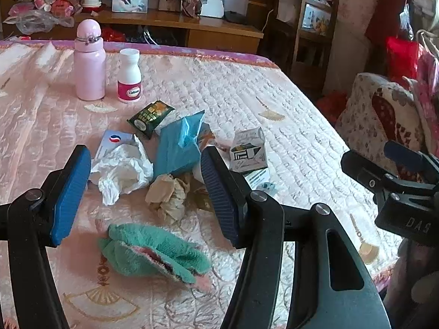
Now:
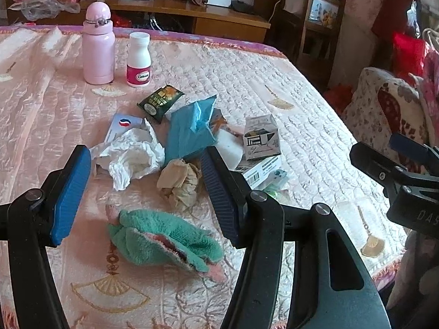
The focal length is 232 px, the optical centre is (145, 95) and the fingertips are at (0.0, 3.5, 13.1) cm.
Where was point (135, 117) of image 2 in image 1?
[126, 133]
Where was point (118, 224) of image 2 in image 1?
[108, 237]
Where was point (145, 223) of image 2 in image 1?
[132, 237]
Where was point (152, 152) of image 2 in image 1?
[140, 168]
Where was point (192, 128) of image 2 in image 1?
[179, 143]
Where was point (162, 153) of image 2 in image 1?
[150, 168]
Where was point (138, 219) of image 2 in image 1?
[126, 233]
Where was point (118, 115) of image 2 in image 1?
[109, 131]
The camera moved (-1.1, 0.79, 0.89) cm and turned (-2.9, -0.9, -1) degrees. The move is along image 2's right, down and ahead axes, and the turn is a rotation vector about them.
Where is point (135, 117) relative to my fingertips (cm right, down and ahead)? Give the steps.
Same point in image 1: (126, 133)
Lens distortion: small
Corrected for the turn = (126, 133) rotated by (2.9, 0.9, 1) degrees = (129, 121)
Disparity in x = 129 − 135 = -6 px, too small to triangulate
Depth by eye ≈ 36.7 cm
Right of the camera = (x − centre x) × depth ÷ focal length = (135 − 145) × 36.7 ÷ 232 = -1.6 cm
Down from the camera = (y − centre y) × depth ÷ focal length = (117 − 95) × 36.7 ÷ 232 = 3.5 cm
Offset = (right, down, depth) − fingertips = (-1.6, 3.5, 36.7) − (0.0, 3.5, 13.1) = (-1.6, 0.0, 23.6) cm
If I closed now, would that point be between the fingertips? no
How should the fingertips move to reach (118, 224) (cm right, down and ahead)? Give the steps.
Same point in image 1: (108, 237)
Lens distortion: too large to triangulate
Depth by eye ≈ 20.1 cm
Right of the camera ≈ -2.6 cm
Down from the camera ≈ 12.6 cm
Offset = (right, down, depth) − fingertips = (-2.6, 12.6, 20.1) − (0.0, 3.5, 13.1) = (-2.6, 9.1, 7.0) cm
If I closed now, would that point be between the fingertips? no
